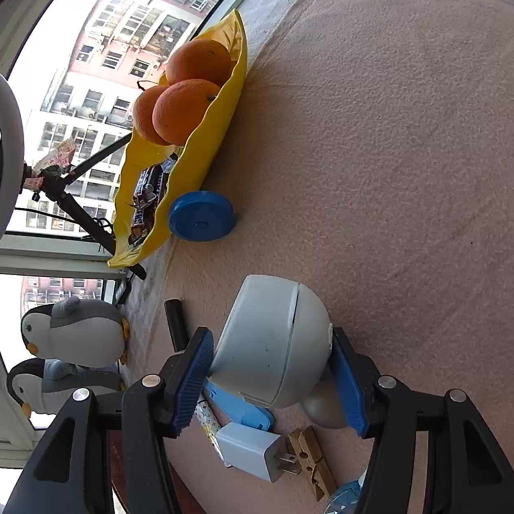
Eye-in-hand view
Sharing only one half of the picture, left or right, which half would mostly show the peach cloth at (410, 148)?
right

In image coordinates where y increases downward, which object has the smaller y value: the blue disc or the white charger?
the blue disc

